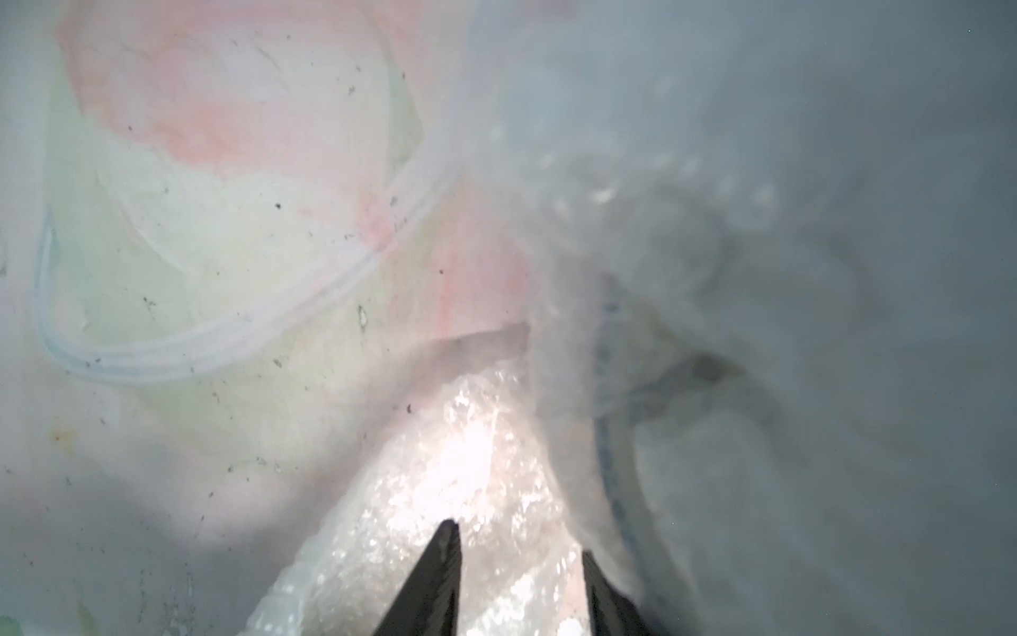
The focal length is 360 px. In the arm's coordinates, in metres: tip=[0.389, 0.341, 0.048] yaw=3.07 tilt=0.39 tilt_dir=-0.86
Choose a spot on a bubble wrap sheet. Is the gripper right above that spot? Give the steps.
Bubble wrap sheet: pixel (461, 467)
Where the gripper would land: (537, 460)
Error right in the image ≈ -0.030 m
Error up in the image ≈ -0.007 m
Image right, in the arm's axes = (cos(yaw), sin(yaw)) = (cos(3.07), sin(3.07)) = (-0.997, 0.072)
Image up, in the arm's axes = (-sin(yaw), cos(yaw)) = (-0.072, -0.997)
Move = error right × image right + error up × image up = -0.030 × (-0.997, 0.072) + (-0.007) × (-0.072, -0.997) = (0.030, 0.005) m
New position = tip + move = (0.389, 0.341) + (0.030, 0.005) = (0.419, 0.346) m
Distance to move = √(0.030² + 0.005²) = 0.030 m
Lined up (within 0.02 m)? 0.030 ≥ 0.02, so no
